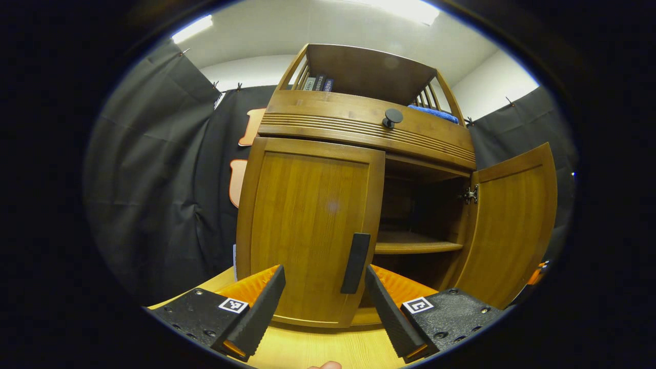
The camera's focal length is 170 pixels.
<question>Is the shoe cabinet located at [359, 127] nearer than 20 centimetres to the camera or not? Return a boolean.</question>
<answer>false</answer>
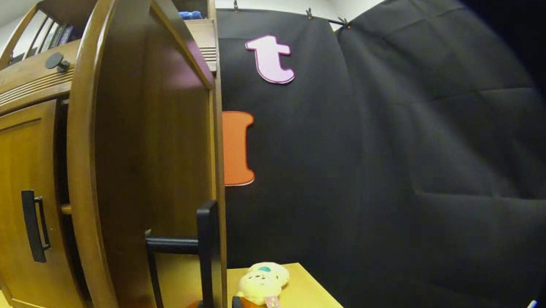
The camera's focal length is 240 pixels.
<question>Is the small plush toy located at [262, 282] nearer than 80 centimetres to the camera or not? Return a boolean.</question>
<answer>true</answer>
